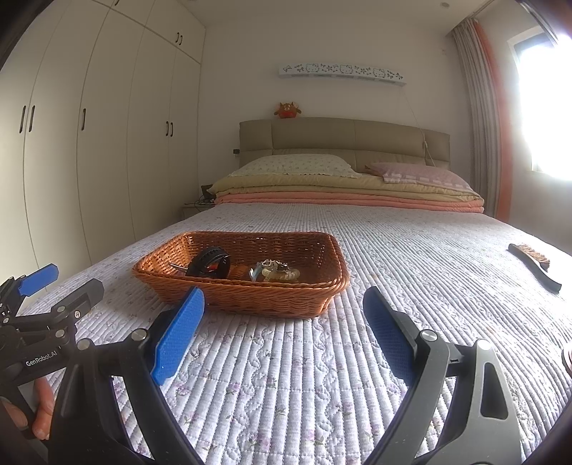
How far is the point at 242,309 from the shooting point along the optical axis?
260mm

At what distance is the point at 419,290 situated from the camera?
0.991 feet

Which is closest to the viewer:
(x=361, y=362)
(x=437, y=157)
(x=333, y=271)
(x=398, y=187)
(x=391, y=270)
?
(x=361, y=362)

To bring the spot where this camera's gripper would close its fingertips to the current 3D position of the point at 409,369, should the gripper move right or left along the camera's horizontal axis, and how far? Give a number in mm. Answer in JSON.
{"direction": "right", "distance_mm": 44}

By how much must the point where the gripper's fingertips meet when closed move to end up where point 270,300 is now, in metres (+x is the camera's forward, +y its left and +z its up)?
(0.107, 0.018, -0.038)

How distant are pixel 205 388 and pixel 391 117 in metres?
2.122

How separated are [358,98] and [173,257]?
1.948 metres

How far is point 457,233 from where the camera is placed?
2.004ft

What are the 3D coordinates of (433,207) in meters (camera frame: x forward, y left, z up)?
(1.067, -0.865, 0.145)

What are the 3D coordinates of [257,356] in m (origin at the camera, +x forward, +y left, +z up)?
(0.197, 0.028, -0.126)

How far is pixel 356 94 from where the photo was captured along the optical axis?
1600 mm

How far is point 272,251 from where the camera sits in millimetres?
387

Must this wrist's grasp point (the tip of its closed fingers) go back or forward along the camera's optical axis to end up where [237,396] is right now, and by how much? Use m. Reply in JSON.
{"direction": "forward", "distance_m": 0.019}

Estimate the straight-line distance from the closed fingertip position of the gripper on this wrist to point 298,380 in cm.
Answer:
10.5

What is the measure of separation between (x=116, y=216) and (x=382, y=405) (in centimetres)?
146.7

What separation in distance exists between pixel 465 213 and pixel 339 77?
152.3 centimetres

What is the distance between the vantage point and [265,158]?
1.273 metres

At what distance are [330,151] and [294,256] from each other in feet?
4.781

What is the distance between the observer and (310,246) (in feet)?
1.257

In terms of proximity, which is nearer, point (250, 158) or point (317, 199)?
point (317, 199)

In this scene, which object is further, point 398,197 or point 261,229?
point 398,197

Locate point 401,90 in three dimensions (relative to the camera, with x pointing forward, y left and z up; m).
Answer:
(1.507, -1.070, 1.309)

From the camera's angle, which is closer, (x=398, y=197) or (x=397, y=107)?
(x=398, y=197)

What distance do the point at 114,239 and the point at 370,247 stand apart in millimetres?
1359

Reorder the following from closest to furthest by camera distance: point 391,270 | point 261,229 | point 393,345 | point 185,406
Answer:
point 393,345 → point 185,406 → point 391,270 → point 261,229

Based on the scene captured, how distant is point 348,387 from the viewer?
0.505 ft

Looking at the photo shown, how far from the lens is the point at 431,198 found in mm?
1080
